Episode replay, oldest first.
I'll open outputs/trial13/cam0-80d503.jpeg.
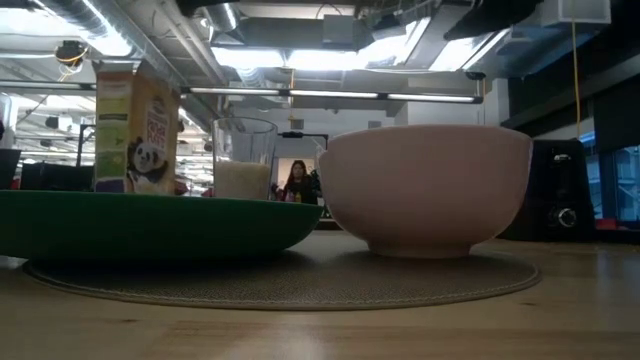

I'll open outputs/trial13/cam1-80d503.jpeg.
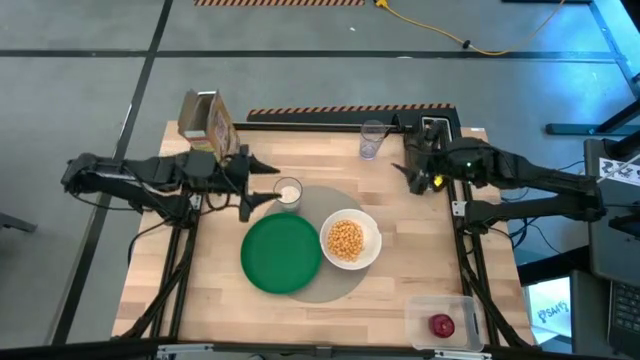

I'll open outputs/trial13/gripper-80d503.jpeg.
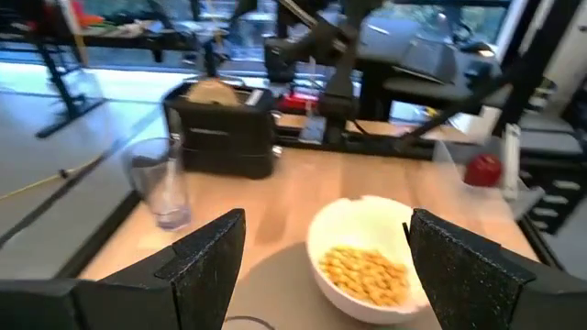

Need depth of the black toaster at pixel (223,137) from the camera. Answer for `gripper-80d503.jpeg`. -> 0.59 meters
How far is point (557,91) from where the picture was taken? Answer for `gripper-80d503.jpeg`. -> 2.92 meters
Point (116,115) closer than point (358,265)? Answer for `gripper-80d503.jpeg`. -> nope
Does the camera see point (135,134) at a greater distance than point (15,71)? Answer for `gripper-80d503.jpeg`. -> nope
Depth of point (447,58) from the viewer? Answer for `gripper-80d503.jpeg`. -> 1.09 meters
